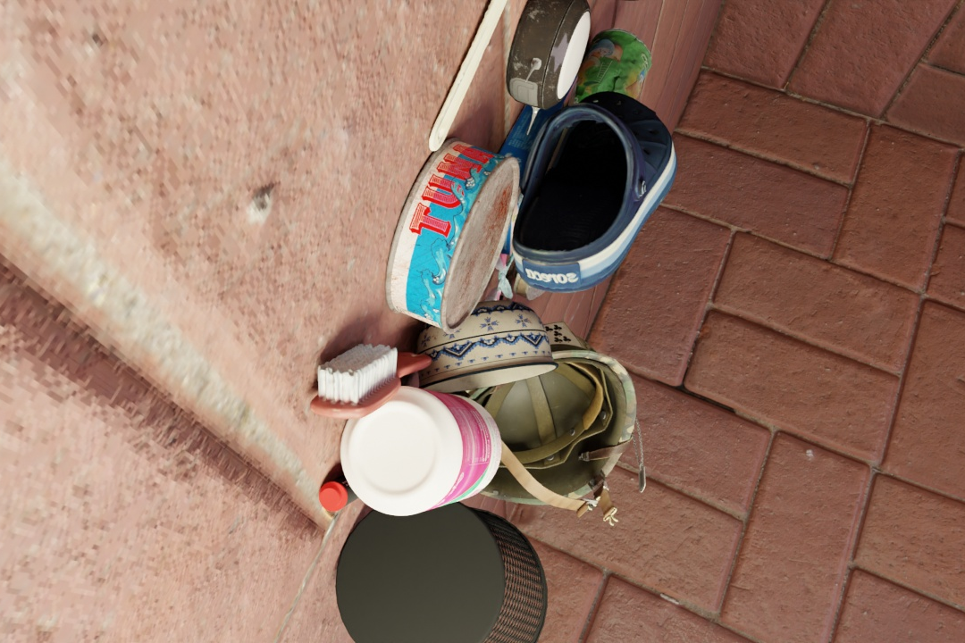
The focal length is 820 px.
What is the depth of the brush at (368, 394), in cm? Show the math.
Opposite edges: (315, 413), (422, 354)
Real size parallel to the image plane ~ 8.1 cm
Size in the image = sqrt((422 - 315)**2 + (413 - 354)**2) = 122 px
Depth = focal length * real size / size in the image = 820 * 8.1 / 122 = 54.4 cm
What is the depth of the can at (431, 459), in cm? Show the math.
Opposite edges: (340, 450), (502, 450)
Real size parallel to the image plane ~ 12.4 cm
Size in the image = 502 - 340 = 162 px
Depth = focal length * real size / size in the image = 820 * 12.4 / 162 = 62.8 cm
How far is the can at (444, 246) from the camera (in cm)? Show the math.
Opposite edges: (479, 147), (422, 321)
Real size parallel to the image plane ~ 12.8 cm
Size in the image = sqrt((479 - 422)**2 + (321 - 147)**2) = 183 px
Depth = focal length * real size / size in the image = 820 * 12.8 / 183 = 57.4 cm
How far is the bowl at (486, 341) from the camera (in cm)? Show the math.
Opposite edges: (418, 374), (551, 346)
Real size parallel to the image plane ~ 10.9 cm
Size in the image = sqrt((551 - 418)**2 + (374 - 346)**2) = 136 px
Depth = focal length * real size / size in the image = 820 * 10.9 / 136 = 65.7 cm
